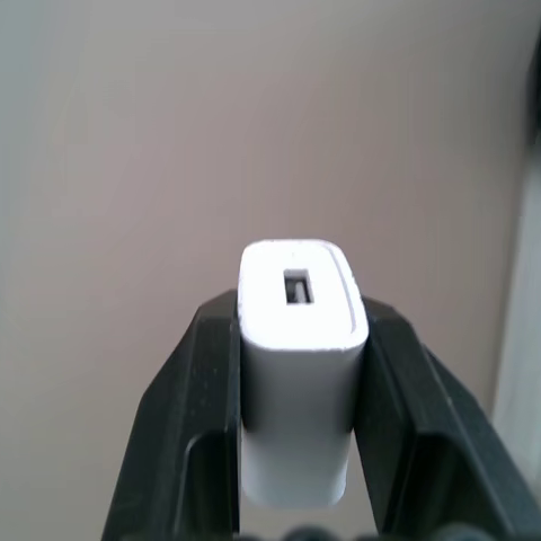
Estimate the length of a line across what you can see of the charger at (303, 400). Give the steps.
Real size: about 5.9 cm
Opposite edges: (303, 240), (303, 507)
Size in pixels = 507 - 240 = 267 px
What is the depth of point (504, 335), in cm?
22.6
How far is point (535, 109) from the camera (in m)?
0.220
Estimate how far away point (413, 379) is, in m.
0.066
